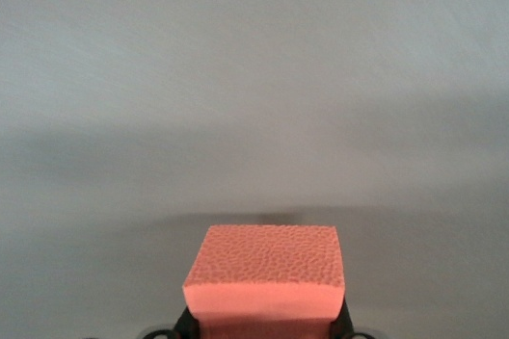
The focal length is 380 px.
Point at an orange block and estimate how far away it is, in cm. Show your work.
Position in the image: (263, 287)
Opposite edges: (195, 316), (336, 316)
Apparent size = 336 - 195 = 141 px
Physical size ≈ 5.1 cm
Distance = focal length * physical size / apparent size = 380 * 5.1 / 141 = 13.7 cm
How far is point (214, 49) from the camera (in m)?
0.203
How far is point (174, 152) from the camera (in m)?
0.215
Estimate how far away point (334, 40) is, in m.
0.201
